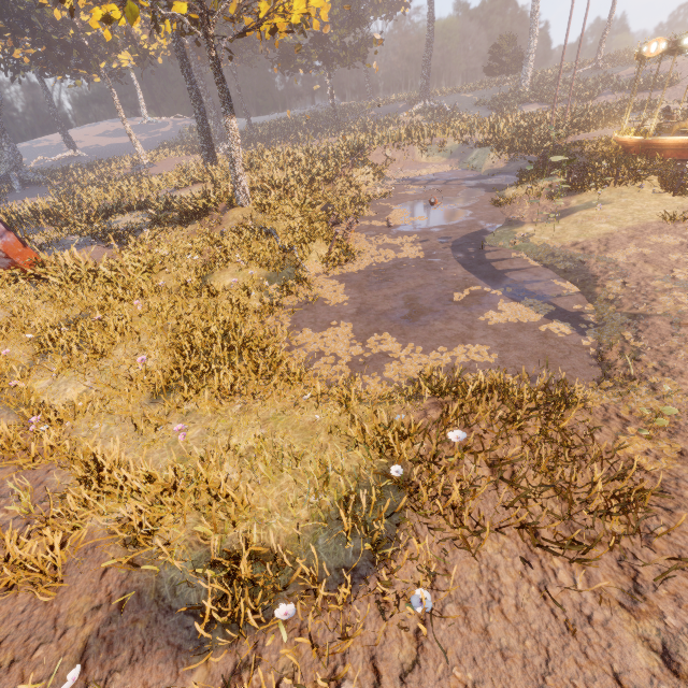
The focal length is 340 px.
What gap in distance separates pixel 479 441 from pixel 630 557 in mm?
1777

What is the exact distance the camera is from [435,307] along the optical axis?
9055 millimetres

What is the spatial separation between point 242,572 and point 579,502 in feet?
12.8

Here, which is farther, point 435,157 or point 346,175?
point 435,157

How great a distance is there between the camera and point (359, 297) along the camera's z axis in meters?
10.1

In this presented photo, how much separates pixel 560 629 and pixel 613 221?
12669 mm

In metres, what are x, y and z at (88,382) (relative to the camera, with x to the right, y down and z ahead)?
(-5.84, 0.87, 7.87)

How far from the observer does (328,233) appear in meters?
14.0

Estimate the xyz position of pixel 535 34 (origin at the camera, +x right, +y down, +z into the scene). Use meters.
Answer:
(23.65, -38.10, 42.41)

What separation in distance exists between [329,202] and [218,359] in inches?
577

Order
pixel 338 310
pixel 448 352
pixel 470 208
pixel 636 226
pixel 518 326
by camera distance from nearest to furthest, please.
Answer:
pixel 448 352, pixel 518 326, pixel 338 310, pixel 636 226, pixel 470 208

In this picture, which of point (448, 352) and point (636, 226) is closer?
point (448, 352)

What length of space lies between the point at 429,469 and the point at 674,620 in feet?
7.91

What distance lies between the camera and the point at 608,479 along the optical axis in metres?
4.19

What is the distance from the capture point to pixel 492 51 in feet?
146

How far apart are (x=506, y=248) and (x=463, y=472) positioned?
10112 millimetres

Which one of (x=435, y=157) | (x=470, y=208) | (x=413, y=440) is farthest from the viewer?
(x=435, y=157)

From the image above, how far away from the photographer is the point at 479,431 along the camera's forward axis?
4.91m

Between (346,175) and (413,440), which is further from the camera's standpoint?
(346,175)

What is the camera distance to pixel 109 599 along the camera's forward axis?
144 inches

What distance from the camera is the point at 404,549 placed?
365 cm

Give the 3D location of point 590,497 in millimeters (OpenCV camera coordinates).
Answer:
(2986, 1854, 4164)

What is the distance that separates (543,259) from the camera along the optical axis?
10.6 meters
